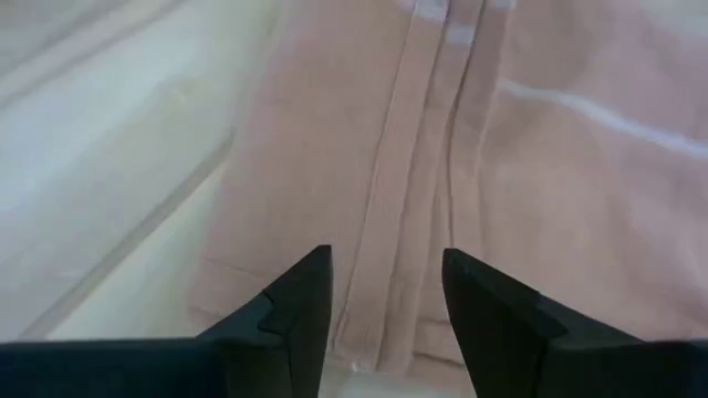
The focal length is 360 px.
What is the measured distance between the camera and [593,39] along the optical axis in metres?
0.219

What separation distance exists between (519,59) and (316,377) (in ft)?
0.647

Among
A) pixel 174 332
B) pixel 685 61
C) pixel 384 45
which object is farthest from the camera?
pixel 685 61

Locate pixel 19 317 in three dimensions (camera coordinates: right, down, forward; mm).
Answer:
(-122, 43, 128)

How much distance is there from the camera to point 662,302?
0.189m

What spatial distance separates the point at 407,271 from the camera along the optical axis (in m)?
0.161

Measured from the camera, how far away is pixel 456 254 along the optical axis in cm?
10.1

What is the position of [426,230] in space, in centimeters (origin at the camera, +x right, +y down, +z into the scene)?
(3.3, 1.4, 16.7)

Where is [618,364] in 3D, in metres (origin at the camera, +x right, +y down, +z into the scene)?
(0.033, 0.021, 0.045)

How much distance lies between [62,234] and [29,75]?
2.67 inches

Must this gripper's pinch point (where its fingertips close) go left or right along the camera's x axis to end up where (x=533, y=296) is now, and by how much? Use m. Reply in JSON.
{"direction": "right", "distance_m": 0.027}

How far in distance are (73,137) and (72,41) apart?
4.3cm

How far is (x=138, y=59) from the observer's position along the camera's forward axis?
15.6 centimetres

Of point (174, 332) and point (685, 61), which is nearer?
point (174, 332)

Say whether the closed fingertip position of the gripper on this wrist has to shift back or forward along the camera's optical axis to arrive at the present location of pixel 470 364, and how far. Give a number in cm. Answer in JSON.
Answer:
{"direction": "back", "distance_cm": 2.3}

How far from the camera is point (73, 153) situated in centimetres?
14.3

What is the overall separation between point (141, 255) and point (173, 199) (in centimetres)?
2.5

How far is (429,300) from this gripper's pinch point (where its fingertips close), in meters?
0.062

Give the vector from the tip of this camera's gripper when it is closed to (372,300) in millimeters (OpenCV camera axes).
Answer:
(-3, 25, 46)

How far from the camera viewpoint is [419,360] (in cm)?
15.7

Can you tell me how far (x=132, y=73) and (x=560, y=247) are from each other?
0.220 m

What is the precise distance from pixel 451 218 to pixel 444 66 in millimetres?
80

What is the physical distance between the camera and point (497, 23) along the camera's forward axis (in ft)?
0.660

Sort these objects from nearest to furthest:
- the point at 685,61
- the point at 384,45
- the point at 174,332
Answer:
the point at 174,332, the point at 384,45, the point at 685,61

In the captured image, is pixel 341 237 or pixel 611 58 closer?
pixel 341 237

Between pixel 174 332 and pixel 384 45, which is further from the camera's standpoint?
pixel 384 45

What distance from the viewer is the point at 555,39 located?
0.212 meters
